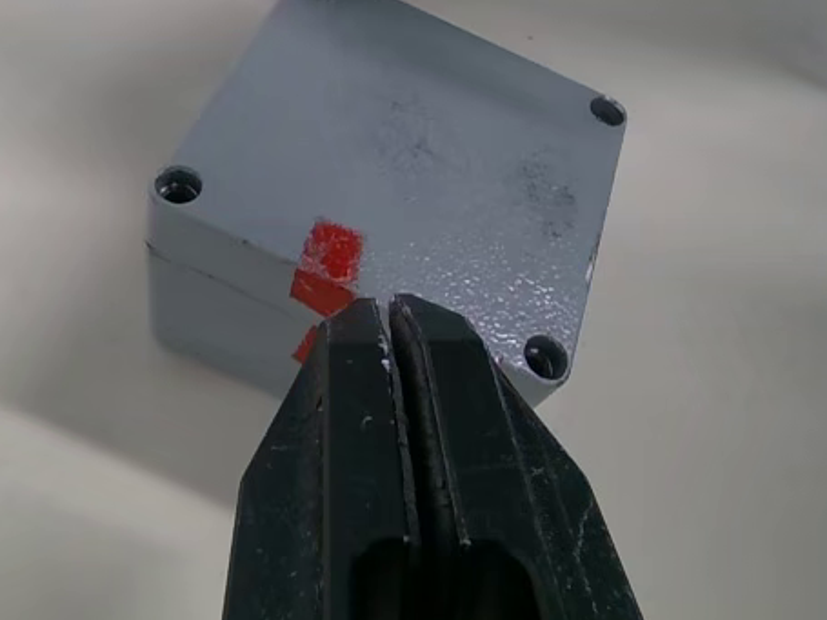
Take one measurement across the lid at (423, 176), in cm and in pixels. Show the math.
True span ≈ 7.5 cm
Endpoints: (200, 118), (601, 222)
Apparent span = sqrt((601 - 200)^2 + (222 - 118)^2) = 414 px
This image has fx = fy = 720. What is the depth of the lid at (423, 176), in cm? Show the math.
Distance from the camera = focal length * true span / apparent span = 720 * 7.5 / 414 = 13.0 cm
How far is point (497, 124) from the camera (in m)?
0.14
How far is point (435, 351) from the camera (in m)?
0.08
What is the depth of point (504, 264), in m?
0.12
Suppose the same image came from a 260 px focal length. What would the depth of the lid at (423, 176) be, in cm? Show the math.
Distance from the camera = focal length * true span / apparent span = 260 * 7.5 / 414 = 4.7 cm
